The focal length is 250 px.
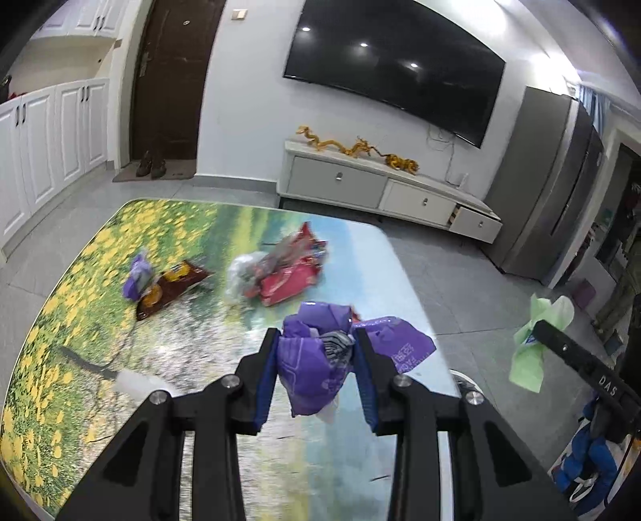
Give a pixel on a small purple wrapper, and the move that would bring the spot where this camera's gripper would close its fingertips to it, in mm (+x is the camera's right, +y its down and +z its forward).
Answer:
[136,273], offset (-221, -31, 113)

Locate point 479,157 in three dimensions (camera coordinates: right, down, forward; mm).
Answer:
(1379, -955, 1594)

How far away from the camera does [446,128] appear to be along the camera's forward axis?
4.528 ft

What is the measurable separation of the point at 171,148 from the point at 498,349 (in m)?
2.919

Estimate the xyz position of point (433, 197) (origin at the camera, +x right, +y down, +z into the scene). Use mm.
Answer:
(796, -498, 1501)

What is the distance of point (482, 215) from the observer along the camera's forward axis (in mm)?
1560

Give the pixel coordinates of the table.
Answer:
[80, 321]

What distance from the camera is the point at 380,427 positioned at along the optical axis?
0.202 feet

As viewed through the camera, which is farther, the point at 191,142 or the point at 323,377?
the point at 191,142

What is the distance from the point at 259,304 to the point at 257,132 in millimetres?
1462

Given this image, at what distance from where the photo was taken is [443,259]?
1.547m

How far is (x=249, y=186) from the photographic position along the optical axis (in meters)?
1.611

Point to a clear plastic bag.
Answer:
(240,273)

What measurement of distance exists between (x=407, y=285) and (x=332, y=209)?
1313 millimetres

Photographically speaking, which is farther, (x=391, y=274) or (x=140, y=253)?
(x=391, y=274)

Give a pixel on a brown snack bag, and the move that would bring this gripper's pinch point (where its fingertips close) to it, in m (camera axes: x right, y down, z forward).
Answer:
(168, 285), offset (-0.174, -0.017, 0.121)

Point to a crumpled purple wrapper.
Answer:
(317, 361)

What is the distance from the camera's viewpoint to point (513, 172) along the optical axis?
1493mm

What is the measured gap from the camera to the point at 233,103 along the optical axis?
1.230 metres

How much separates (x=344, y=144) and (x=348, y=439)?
1.651 meters

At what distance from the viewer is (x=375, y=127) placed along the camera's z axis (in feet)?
4.678

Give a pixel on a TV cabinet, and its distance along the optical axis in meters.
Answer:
(380, 192), 1.448 meters

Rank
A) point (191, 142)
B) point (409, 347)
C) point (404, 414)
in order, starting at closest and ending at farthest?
point (404, 414) → point (409, 347) → point (191, 142)
